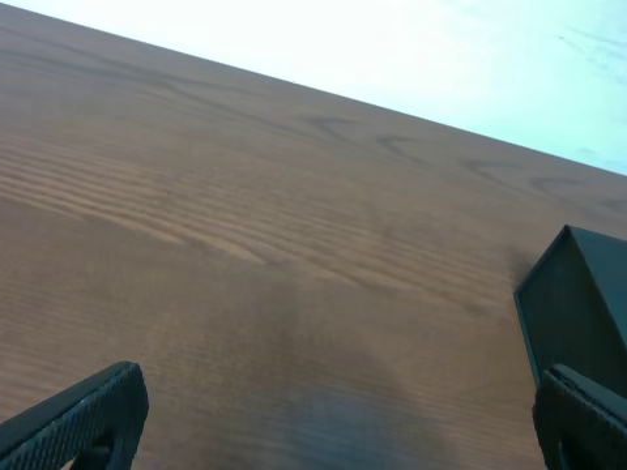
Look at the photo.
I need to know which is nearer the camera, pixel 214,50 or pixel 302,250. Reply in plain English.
Pixel 302,250 is closer.
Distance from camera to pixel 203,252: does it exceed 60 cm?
No.
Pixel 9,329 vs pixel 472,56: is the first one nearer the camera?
Yes.
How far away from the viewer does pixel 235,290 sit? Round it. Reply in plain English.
Its depth is about 30 cm.
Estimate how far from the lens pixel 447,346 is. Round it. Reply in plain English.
30 cm or so.
